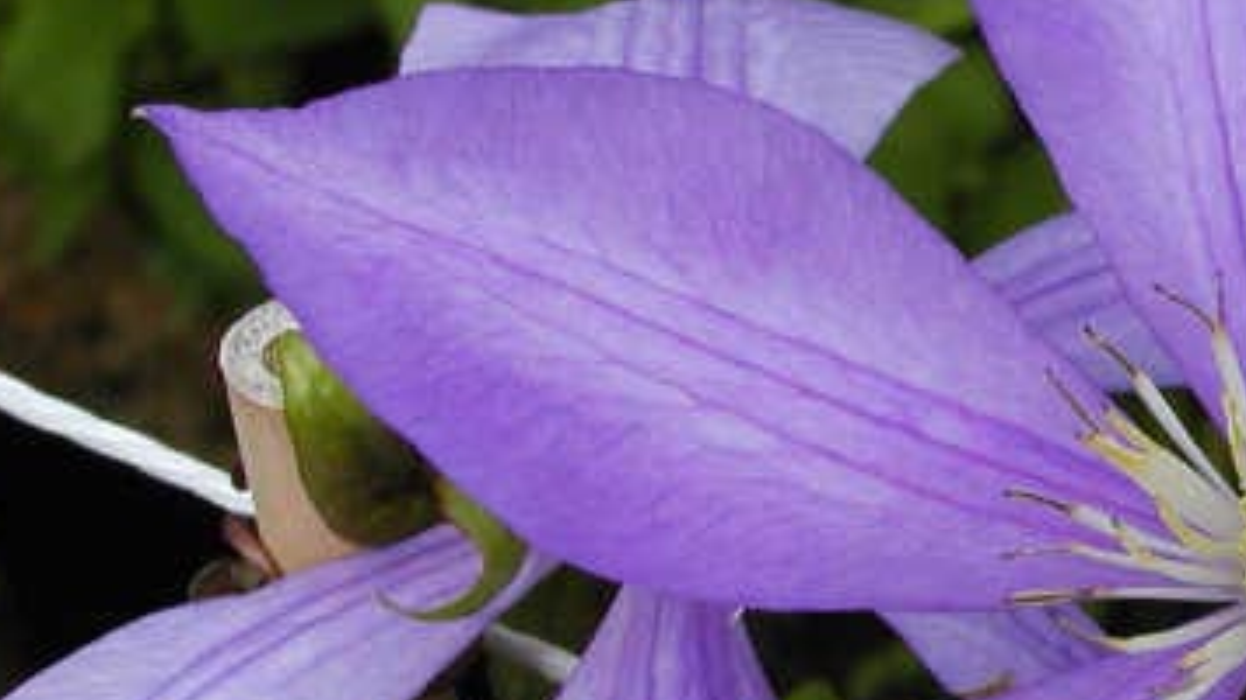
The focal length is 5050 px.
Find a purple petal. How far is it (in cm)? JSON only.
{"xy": [656, 330], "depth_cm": 33.8}
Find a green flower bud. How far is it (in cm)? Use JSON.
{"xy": [348, 453], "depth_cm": 37.0}
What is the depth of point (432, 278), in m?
0.334
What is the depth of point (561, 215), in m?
0.336
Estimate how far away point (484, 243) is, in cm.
33.5
